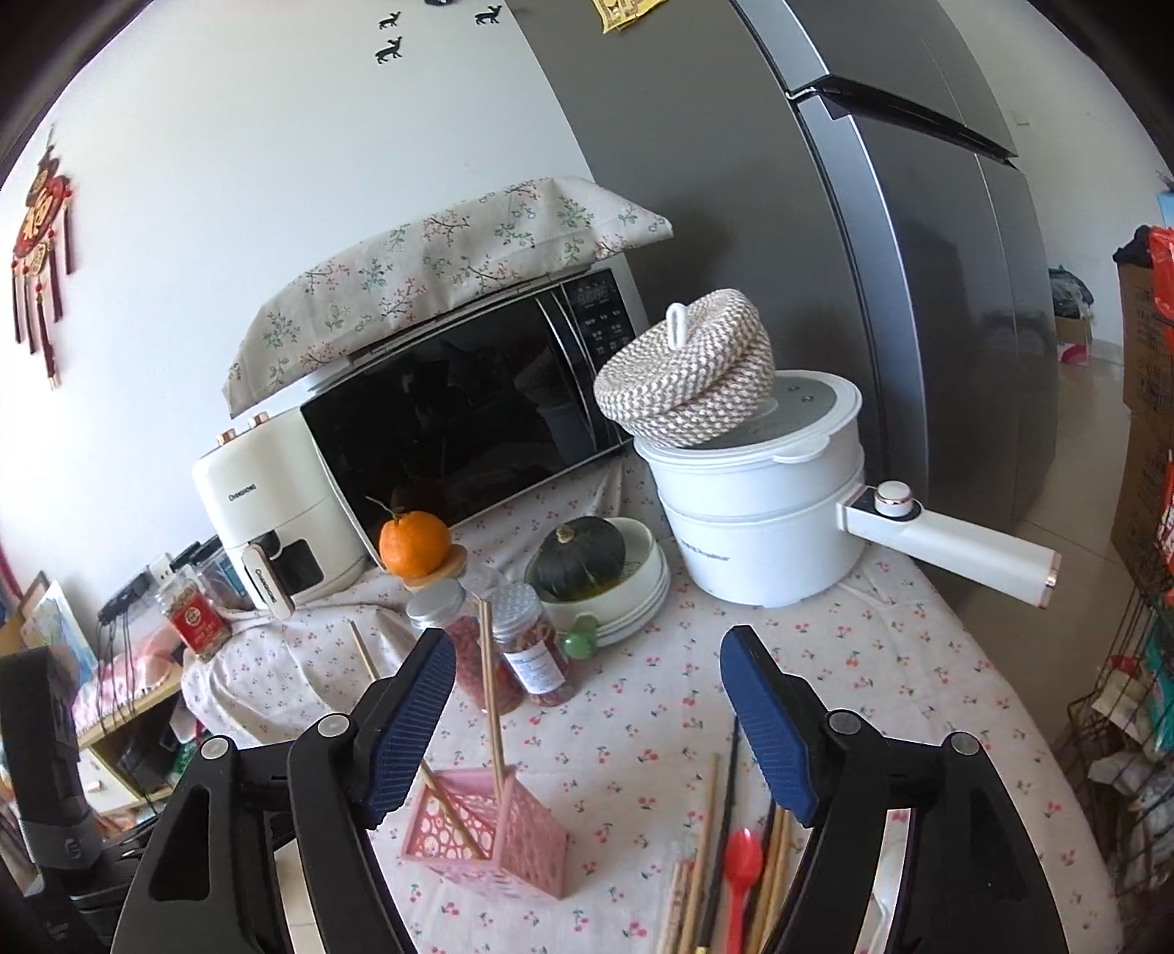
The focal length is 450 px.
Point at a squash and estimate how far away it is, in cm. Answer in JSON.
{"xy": [580, 558], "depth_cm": 46.0}
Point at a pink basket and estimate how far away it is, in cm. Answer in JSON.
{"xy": [519, 836], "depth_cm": 23.5}
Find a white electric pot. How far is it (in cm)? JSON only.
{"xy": [772, 511], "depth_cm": 36.2}
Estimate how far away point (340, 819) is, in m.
0.050
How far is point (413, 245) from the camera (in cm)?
43.4
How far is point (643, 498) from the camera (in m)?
0.706
